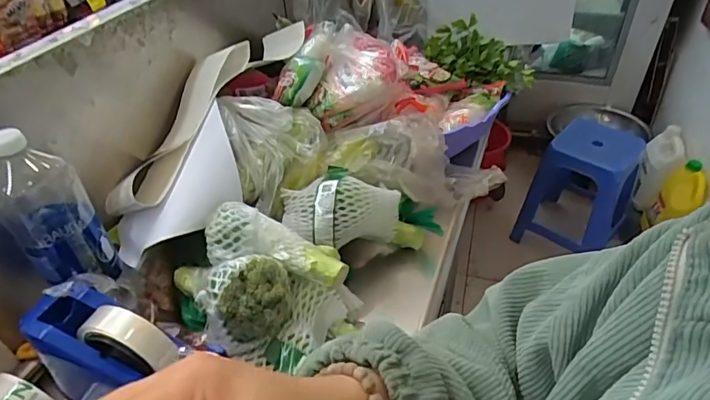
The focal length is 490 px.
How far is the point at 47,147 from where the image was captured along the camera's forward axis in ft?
1.963

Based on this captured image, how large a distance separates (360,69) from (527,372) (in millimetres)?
591

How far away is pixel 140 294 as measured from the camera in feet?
2.027

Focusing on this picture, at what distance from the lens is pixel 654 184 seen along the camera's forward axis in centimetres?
170.6

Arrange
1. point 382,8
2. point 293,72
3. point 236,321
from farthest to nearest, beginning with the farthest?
point 382,8 > point 293,72 > point 236,321

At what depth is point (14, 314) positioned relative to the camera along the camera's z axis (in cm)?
63.4

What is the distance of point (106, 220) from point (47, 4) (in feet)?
5.024

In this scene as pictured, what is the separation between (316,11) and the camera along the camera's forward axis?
1.197m

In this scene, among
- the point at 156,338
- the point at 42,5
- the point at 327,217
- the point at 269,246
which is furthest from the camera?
the point at 42,5

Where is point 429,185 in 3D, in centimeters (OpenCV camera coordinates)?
(11.5, -2.3, 75.0)

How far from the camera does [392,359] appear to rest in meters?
0.277

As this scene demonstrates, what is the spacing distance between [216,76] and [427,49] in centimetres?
43.6

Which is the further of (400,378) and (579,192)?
(579,192)

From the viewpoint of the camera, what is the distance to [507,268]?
186.5 centimetres

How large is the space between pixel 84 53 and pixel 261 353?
436 mm

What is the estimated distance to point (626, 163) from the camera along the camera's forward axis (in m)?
1.581

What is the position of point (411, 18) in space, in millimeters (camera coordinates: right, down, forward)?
(146, -473, 1266)

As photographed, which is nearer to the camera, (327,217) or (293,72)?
(327,217)

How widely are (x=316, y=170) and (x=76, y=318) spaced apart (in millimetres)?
368

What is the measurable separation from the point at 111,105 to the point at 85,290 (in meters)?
0.315

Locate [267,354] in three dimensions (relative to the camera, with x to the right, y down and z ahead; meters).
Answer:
(-0.096, 0.170, 0.533)

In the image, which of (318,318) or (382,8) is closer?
(318,318)

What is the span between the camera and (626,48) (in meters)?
1.879
